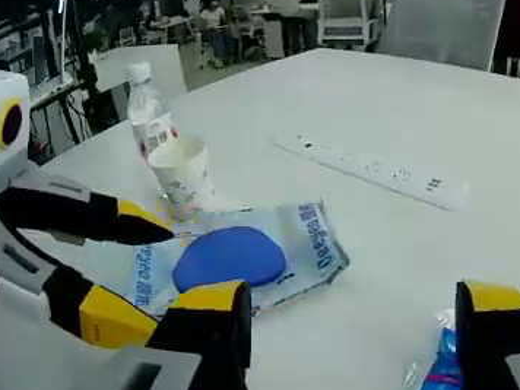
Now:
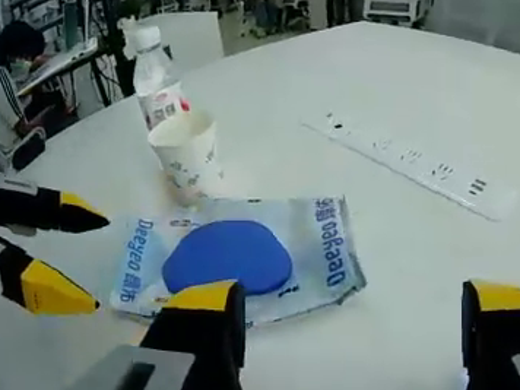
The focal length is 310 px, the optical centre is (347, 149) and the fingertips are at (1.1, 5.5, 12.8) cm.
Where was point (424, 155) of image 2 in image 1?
[385, 164]
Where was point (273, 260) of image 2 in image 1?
[269, 256]
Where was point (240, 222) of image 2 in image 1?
[235, 228]
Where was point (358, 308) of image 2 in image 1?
[345, 286]
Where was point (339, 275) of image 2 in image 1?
[327, 259]
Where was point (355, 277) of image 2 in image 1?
[340, 259]
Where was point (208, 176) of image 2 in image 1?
[202, 192]
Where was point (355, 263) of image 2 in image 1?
[339, 248]
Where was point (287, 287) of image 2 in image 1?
[283, 275]
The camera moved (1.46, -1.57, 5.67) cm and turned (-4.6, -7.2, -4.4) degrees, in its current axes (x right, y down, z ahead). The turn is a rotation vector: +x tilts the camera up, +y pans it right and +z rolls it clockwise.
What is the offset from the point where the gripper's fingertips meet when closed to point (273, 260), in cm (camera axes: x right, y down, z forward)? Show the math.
In image 1: (269, 256)
Lens distortion: small
Corrected for the turn = (269, 256) rotated by (4.6, 7.2, 4.4) degrees = (304, 222)
Shift in y = 222 − 260 = -38 px
Pixels from centre = 222 − 149 = 73 px
Depth = (focal length × move down − pixels from centre × move ahead) ÷ shift = (310 × (-1.57) − 73 × 5.67) ÷ (-38) = (-486.7 − 413.91) ÷ (-38) = -900.61 ÷ (-38) = 23.7 cm
Right of the camera ≈ -6.0 cm
Down from the camera ≈ 9.1 cm
From the fingertips = (right, down, depth) − fingertips = (-6.0, 9.1, 23.7) − (1.1, 5.5, 12.8) = (-7.1, 3.6, 10.9) cm
Is that point where the fingertips would close? no
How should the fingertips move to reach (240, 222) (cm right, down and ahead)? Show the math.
In image 1: (235, 228)
Lens distortion: small
Corrected for the turn = (235, 228) rotated by (4.6, 7.2, 4.4) degrees = (274, 193)
Shift in x = 274 − 240 = 34 px
Pixels from centre = 274 − 347 = -73 px
Depth = (focal length × move right − pixels from centre × move ahead) ÷ shift = (310 × 1.46 − (-73) × 5.67) ÷ 34 = (452.6 − (-413.91)) ÷ 34 = 866.51 ÷ 34 = 25.5 cm
Right of the camera ≈ -9.4 cm
Down from the camera ≈ 6.4 cm
From the fingertips = (right, down, depth) − fingertips = (-9.4, 6.4, 25.5) − (1.1, 5.5, 12.8) = (-10.5, 0.9, 12.7) cm
Is that point where the fingertips would close? no
